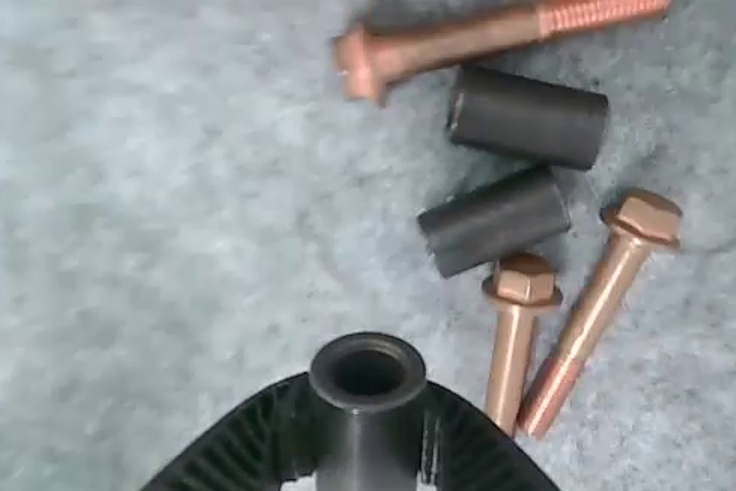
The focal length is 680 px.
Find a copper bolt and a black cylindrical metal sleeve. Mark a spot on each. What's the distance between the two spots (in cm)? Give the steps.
Copper bolt: pixel (372, 60), depth ~ 14.5 cm
Black cylindrical metal sleeve: pixel (506, 113), depth ~ 15.0 cm
Offset across the image ~ 3.1 cm
Depth offset = 15.0 - 14.5 = 0.5 cm
Straight-line distance = sqrt(offset across the image**2 + depth offset**2) = sqrt(3.1**2 + 0.5**2) = 3.1 cm
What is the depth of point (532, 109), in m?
0.150
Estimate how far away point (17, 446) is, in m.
0.210
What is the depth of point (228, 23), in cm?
15.9
